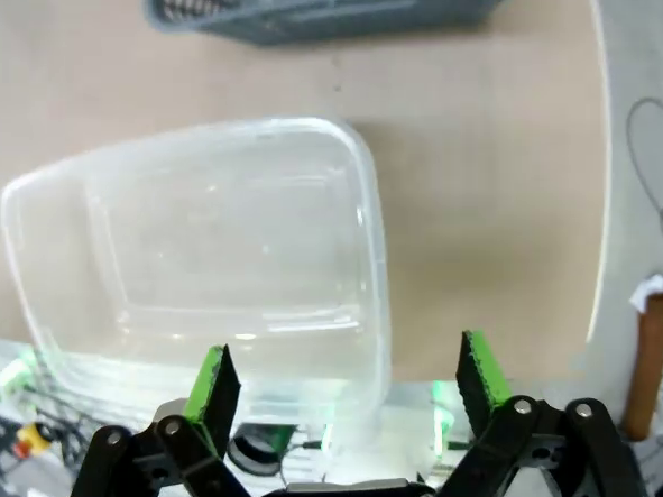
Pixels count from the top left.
* **which farther the surface at (15, 240) or the surface at (141, 258):** surface at (141, 258)
* **measured depth of the surface at (241, 323) (meters):** 0.377
* **dist the surface at (472, 137) to the surface at (241, 323) (meters):** 0.264
* **the surface at (472, 137) z-depth (meters):** 0.296
* **point-to-point distance the surface at (595, 131)–the surface at (15, 240) (meters):** 0.506
* **the surface at (100, 109) distance to camera (meters):** 0.341
* **closer to camera (the surface at (141, 294) vs the surface at (595, 131)):** surface at (595, 131)
